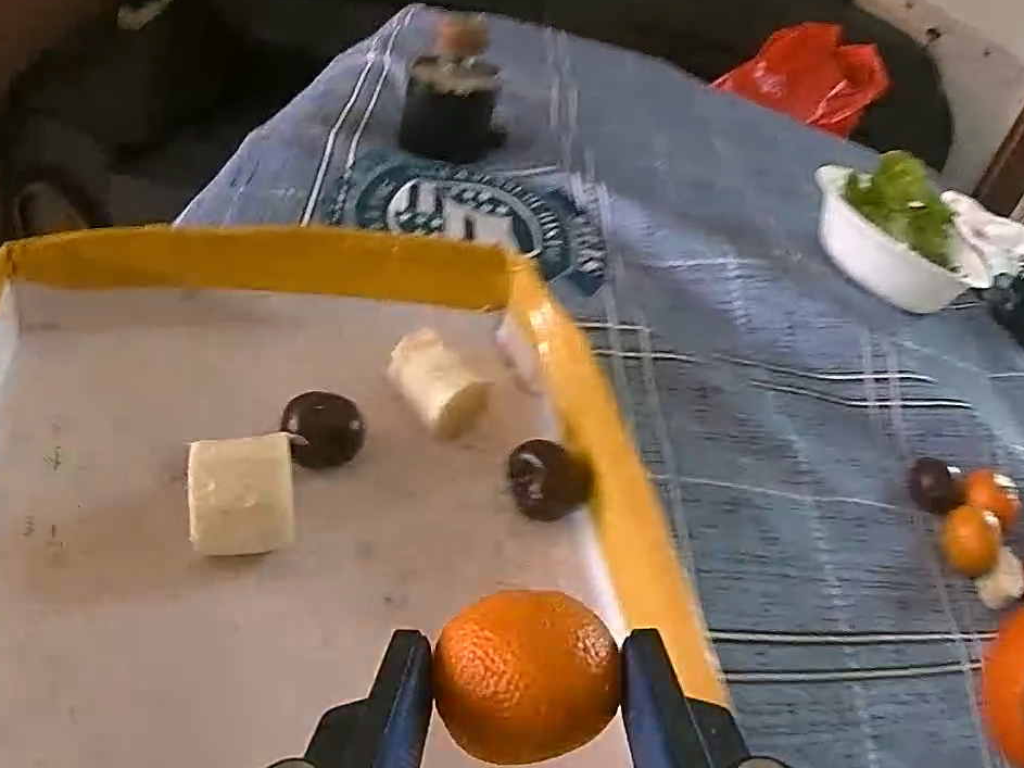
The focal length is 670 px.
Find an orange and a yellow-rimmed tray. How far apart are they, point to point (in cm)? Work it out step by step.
Orange: pixel (527, 666), depth: about 10.8 cm
Yellow-rimmed tray: pixel (50, 652), depth: about 15.7 cm
Offset in the image plane: about 14.4 cm
Depth offset = 15.7 - 10.8 = 4.9 cm
Straight-line distance = sqrt(offset in the image plane^2 + depth offset^2) = sqrt(14.4^2 + 4.9^2) = 15.2 cm
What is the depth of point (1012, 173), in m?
1.322
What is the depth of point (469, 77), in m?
0.363
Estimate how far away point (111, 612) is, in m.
0.172
